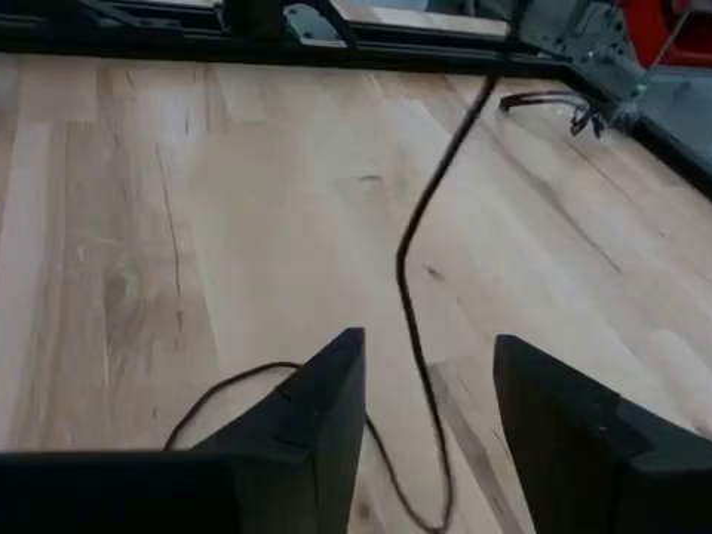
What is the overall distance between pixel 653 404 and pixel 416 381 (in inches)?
5.21

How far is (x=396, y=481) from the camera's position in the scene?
0.194 metres

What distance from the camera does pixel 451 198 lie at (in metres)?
0.344

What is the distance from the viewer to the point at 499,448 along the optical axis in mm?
212

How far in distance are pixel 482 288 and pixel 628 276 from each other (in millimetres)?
118

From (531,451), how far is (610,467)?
0.024 metres

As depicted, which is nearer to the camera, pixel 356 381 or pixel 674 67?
pixel 356 381

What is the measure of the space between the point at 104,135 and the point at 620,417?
338 mm

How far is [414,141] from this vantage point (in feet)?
1.279

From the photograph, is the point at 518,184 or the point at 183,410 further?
the point at 518,184

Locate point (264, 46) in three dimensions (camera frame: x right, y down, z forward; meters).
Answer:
(-0.078, -0.191, 0.422)

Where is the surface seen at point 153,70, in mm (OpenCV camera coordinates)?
(-159, -155, 388)

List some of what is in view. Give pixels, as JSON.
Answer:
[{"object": "loose strand", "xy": [404, 282]}]

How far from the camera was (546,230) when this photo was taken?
338 mm

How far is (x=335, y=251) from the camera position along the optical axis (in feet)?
0.927

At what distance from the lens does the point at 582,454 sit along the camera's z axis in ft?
0.215

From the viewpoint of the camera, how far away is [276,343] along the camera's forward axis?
0.231 meters
